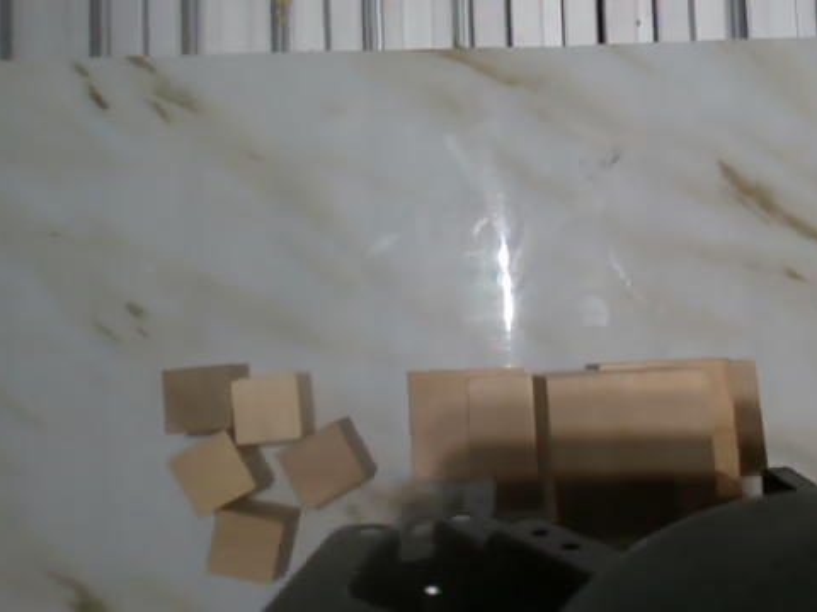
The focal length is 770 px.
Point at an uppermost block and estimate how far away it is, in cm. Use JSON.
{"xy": [198, 402], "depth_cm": 34.1}
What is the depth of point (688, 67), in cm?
38.5
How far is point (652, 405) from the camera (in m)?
0.23
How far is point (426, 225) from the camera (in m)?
0.38
